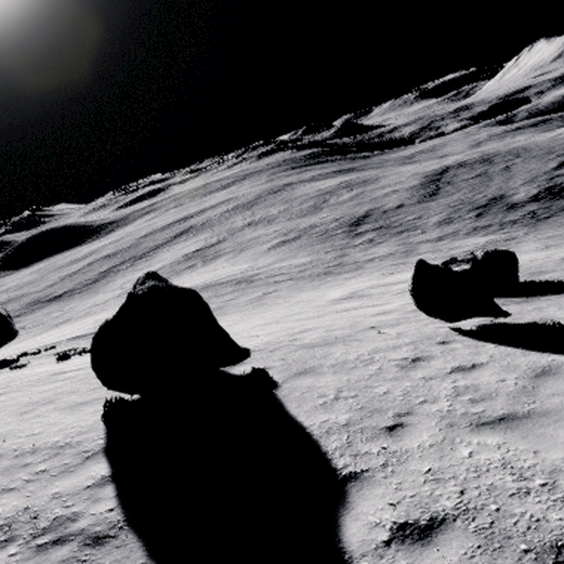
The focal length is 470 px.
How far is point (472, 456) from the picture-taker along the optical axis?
5.78m

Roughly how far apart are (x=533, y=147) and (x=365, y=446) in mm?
57741

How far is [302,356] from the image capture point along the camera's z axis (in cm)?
1099

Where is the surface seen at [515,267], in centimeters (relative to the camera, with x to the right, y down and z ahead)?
(795, -56, 1698)

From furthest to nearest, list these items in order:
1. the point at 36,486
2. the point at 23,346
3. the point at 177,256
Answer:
the point at 177,256
the point at 23,346
the point at 36,486

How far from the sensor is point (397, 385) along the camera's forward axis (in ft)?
26.8

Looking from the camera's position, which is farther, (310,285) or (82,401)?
(310,285)

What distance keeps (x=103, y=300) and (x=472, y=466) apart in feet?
174

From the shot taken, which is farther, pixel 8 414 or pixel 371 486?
pixel 8 414

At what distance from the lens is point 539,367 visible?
26.1 feet

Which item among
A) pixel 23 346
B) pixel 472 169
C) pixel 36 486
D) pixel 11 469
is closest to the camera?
pixel 36 486

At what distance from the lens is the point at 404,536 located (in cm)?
471

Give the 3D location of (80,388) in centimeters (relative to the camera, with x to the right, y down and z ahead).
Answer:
(-508, 263, 1178)

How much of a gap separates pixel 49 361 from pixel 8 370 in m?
1.69

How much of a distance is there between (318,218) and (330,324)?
128ft

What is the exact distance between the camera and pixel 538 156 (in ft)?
164

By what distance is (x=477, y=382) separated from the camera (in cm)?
777

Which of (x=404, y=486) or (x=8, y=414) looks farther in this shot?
(x=8, y=414)

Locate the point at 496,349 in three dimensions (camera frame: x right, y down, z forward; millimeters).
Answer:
(3941, 1215, 9275)

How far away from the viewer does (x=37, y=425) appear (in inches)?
369

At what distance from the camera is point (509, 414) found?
21.7ft

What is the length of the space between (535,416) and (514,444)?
80 cm

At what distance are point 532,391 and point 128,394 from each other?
280 inches
